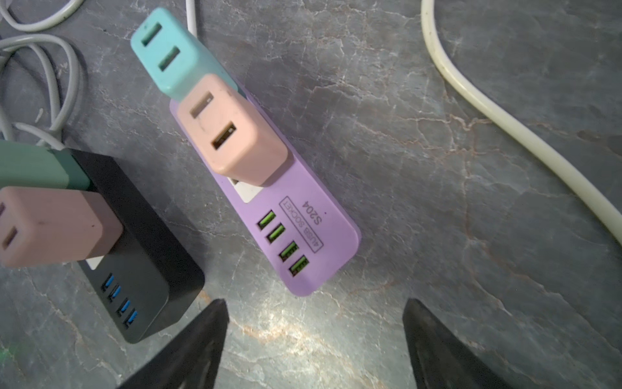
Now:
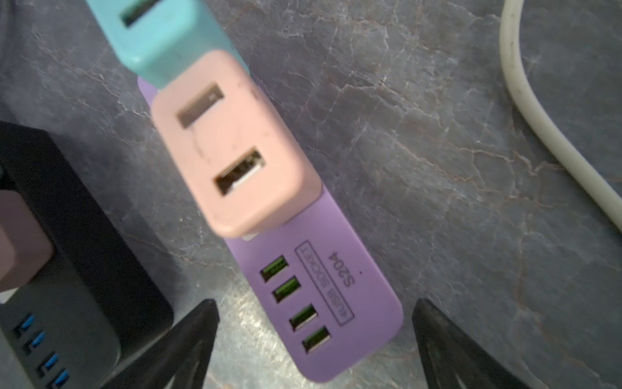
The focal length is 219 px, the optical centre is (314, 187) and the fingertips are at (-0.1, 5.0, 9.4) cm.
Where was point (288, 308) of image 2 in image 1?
[278, 246]
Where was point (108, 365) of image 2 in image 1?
[160, 305]
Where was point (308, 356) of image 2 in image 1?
[294, 278]
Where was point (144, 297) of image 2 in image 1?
[183, 262]
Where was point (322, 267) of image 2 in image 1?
[299, 213]
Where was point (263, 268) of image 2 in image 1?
[259, 221]
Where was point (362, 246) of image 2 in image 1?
[324, 194]
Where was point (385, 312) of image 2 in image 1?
[345, 239]
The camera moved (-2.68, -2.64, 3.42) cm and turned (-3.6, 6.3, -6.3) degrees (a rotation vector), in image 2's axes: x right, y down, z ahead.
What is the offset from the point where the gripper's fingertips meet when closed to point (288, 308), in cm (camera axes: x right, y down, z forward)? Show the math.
Match in image 1: (278, 246)
Lens distortion: small
With the camera's turn undone = (278, 246) rotated by (3.6, -6.3, 6.3) degrees = (248, 227)
Shift in y = 227 - 308 = -81 px
Pixels from centre = 227 - 187 = 40 px
Depth = (focal length × move down - pixels from centre × move ahead) / shift = (219 × (-2.64) - 40 × 3.42) / (-81) = (-578.16 - 136.8) / (-81) = -714.96 / (-81) = 8.8 cm
Right of the camera ≈ -1.0 cm
Down from the camera ≈ 4.6 cm
From the fingertips = (right, down, depth) - fingertips = (-1.0, 4.6, 8.8) - (-0.1, 5.0, 9.4) = (-0.9, -0.4, -0.6) cm
Between the fingers? yes
